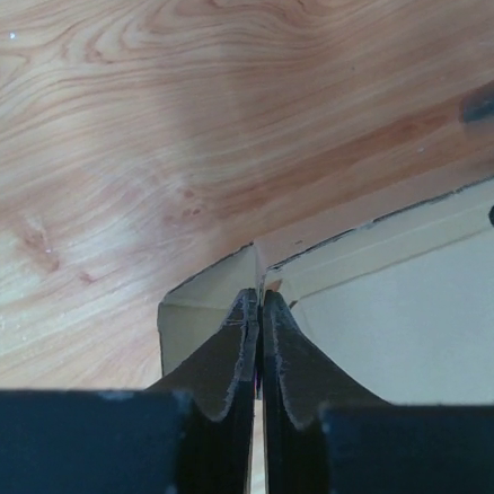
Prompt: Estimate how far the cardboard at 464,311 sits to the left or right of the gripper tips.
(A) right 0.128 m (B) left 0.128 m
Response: (A)

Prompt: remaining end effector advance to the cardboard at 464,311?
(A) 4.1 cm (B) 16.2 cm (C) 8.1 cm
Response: (C)

